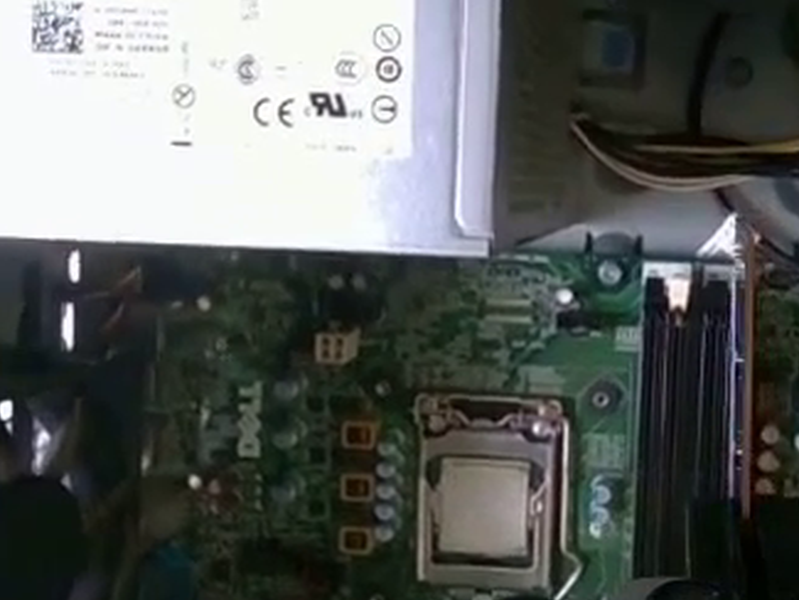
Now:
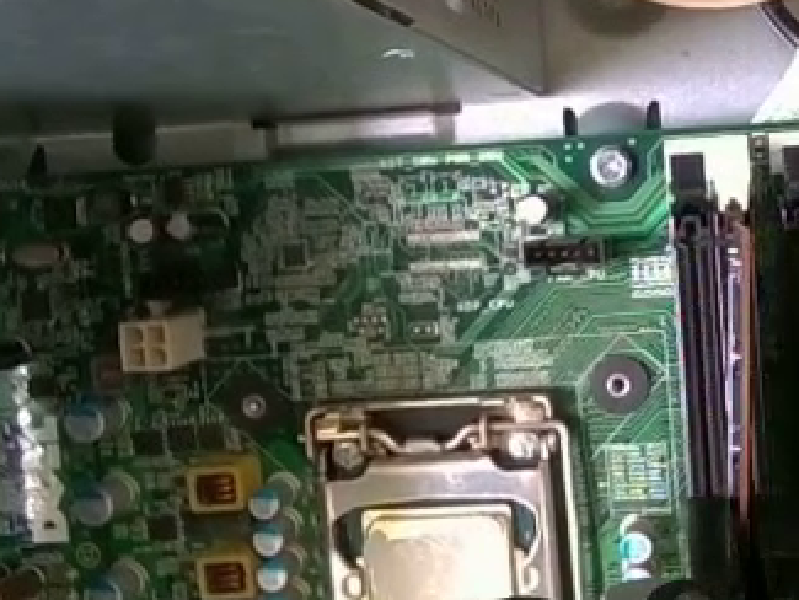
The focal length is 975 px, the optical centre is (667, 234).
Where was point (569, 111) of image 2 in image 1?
[589, 235]
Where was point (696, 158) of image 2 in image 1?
[661, 280]
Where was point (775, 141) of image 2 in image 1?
[707, 269]
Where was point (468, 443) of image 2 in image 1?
[509, 424]
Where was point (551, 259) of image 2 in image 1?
[571, 323]
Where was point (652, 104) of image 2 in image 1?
[638, 237]
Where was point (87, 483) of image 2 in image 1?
[277, 423]
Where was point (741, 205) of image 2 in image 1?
[682, 307]
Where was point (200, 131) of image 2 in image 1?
hidden
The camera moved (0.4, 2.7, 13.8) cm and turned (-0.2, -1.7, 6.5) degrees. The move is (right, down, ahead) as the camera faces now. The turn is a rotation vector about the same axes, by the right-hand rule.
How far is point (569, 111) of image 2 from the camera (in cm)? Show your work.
In image 1: (589, 235)
Lens distortion: small
Corrected for the turn = (589, 235) rotated by (0.2, 1.7, -6.5) degrees = (618, 239)
Parallax in y = 239 - 111 = 128 px
Pixels from centre = 239 - 234 = 5 px
Depth = (focal length × move down - pixels from centre × move ahead) / parallax = (975 × 2.7 - 5 × 13.8) / 128 = (2632.5 - 69) / 128 = 2563.5 / 128 = 20.0 cm
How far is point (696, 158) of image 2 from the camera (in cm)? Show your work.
In image 1: (661, 280)
Lens distortion: small
Corrected for the turn = (661, 280) rotated by (0.2, 1.7, -6.5) degrees = (695, 275)
Parallax in y = 275 - 158 = 117 px
Pixels from centre = 275 - 234 = 41 px
Depth = (focal length × move down - pixels from centre × move ahead) / parallax = (975 × 2.7 - 41 × 13.8) / 117 = (2632.5 - 565.8) / 117 = 2066.7 / 117 = 17.7 cm
